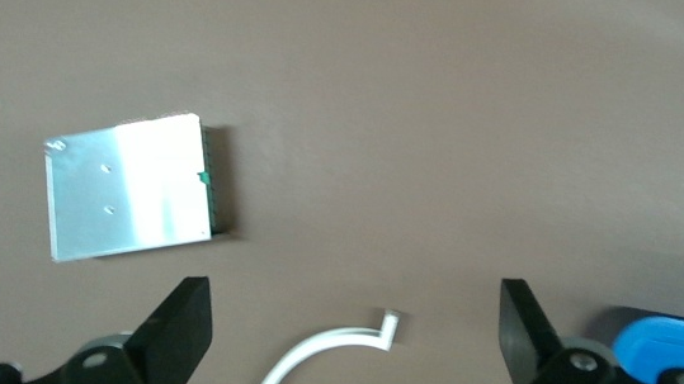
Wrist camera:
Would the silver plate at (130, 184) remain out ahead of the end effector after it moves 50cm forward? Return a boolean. False
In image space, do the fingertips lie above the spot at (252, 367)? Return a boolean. True.
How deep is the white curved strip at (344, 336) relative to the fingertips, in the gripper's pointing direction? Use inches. 7.8in.
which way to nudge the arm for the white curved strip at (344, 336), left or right Left.
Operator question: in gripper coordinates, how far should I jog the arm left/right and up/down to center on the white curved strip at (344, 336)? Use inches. 0.9in left and 4.8in down.
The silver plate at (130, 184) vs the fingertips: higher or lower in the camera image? Higher.
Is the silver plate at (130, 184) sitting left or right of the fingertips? Left.
